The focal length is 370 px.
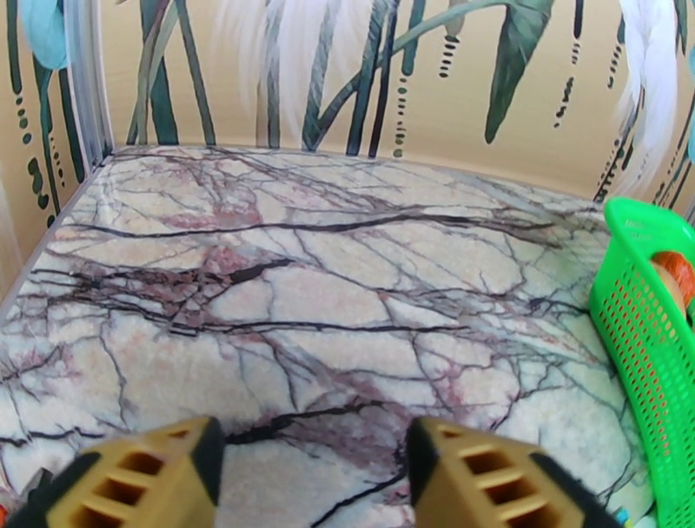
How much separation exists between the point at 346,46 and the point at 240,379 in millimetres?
342

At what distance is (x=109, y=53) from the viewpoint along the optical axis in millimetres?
345

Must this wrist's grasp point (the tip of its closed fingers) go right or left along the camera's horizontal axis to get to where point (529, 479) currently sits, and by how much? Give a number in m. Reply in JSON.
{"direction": "right", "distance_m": 0.040}

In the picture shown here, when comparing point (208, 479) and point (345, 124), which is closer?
point (208, 479)

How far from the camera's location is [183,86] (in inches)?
15.24

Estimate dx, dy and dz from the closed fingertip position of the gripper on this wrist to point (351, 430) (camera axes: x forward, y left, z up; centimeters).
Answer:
(9.9, -1.4, -4.9)

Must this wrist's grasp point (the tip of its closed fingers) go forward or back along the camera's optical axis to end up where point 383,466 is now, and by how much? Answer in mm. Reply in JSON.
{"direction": "forward", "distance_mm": 82}

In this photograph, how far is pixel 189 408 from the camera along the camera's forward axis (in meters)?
0.20

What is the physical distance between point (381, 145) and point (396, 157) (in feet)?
0.08

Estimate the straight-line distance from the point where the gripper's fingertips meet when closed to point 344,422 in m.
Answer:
0.11

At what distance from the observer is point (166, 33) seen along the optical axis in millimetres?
338

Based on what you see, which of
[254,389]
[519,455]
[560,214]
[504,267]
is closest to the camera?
[519,455]

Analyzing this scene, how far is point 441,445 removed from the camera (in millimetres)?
71

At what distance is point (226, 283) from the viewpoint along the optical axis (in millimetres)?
273

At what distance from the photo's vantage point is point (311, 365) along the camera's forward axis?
223 millimetres

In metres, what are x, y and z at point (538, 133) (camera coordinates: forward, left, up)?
(0.392, -0.283, 0.164)

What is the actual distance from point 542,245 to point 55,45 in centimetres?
57.0

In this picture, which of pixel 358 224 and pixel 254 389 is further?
pixel 358 224

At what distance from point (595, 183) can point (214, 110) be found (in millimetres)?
562

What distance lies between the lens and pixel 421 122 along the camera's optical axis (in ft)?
1.33

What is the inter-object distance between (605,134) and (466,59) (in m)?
0.27

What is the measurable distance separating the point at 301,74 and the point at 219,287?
258 mm

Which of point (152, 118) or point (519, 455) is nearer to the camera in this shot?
point (519, 455)

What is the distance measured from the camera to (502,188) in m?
0.39

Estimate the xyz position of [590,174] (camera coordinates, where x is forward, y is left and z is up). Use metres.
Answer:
(0.424, -0.407, 0.127)

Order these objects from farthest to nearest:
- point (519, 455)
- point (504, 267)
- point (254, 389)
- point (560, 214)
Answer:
point (560, 214) > point (504, 267) > point (254, 389) > point (519, 455)

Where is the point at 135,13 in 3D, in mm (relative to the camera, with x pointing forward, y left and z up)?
(315, 228, 298)
